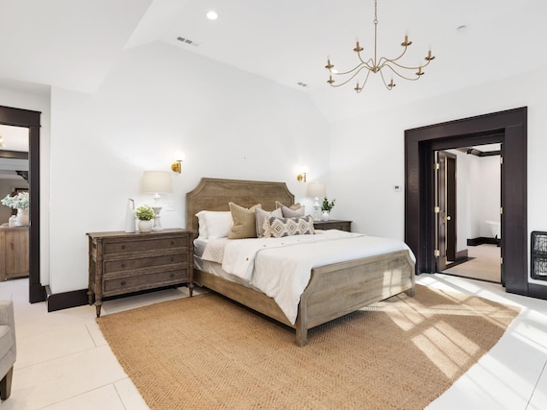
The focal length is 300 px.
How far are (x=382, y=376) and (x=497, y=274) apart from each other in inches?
168

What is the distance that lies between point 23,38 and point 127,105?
4.93ft

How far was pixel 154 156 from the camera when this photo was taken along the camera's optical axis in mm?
4094

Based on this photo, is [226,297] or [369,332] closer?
[369,332]

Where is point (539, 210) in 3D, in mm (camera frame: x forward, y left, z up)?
(3941, -3349, -73)

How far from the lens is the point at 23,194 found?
5.19 m

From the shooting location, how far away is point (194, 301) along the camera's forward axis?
3.68 meters

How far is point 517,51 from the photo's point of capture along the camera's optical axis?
12.5ft

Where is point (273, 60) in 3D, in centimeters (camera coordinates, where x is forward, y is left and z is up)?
(470, 1, 223)

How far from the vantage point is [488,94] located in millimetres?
4325

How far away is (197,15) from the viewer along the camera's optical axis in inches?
141

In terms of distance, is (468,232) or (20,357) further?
(468,232)

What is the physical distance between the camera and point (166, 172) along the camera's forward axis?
3.91m

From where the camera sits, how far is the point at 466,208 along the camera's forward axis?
7274 mm

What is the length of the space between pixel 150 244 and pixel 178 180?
1.18 metres

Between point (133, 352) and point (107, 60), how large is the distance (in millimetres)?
2612

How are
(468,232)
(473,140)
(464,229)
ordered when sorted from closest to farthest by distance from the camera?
1. (473,140)
2. (464,229)
3. (468,232)

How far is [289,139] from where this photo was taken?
18.8 ft

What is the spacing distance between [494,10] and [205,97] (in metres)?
3.70

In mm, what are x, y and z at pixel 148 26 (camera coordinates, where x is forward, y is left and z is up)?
(3442, 1443, 2058)

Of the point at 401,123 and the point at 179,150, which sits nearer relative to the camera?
the point at 179,150

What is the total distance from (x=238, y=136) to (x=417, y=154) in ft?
9.75

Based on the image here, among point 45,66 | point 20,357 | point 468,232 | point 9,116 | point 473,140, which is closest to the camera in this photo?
point 20,357
